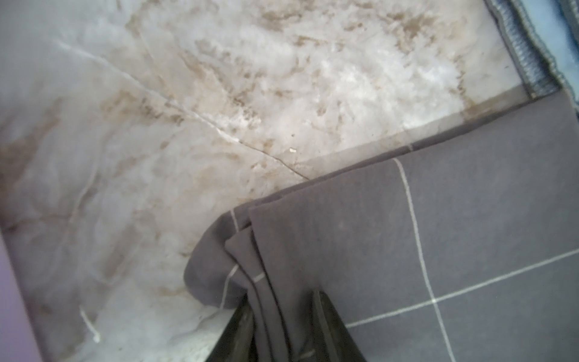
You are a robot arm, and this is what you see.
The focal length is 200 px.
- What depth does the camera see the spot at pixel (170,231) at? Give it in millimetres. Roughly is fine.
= 90
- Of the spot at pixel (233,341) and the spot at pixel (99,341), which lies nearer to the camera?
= spot at pixel (233,341)
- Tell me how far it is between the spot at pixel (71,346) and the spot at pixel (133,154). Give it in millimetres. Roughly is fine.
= 82
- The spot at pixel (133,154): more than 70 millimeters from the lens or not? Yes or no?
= yes
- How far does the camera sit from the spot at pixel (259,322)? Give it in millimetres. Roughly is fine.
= 82
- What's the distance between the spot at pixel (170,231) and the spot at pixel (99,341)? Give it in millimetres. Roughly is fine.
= 54
